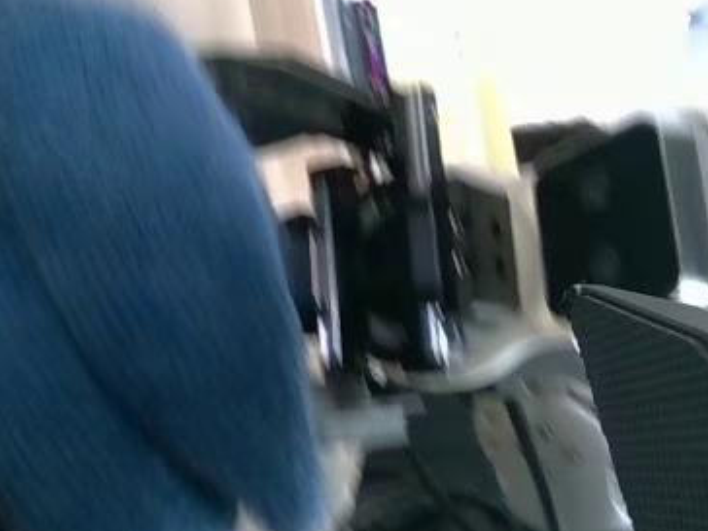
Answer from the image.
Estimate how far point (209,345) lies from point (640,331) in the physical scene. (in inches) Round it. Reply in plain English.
The actual distance between point (640,331) and point (209,345) is close to 2 in.

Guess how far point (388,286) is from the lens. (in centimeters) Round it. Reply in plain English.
Measured from the camera, point (388,286) is 19 cm away.

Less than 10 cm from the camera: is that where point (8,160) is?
Yes.

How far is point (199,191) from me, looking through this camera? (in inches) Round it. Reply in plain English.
Relative to the camera, point (199,191) sits at a depth of 3 in.

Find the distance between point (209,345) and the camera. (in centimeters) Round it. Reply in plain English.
Point (209,345) has a depth from the camera of 7 cm.

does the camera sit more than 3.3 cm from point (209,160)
Yes.

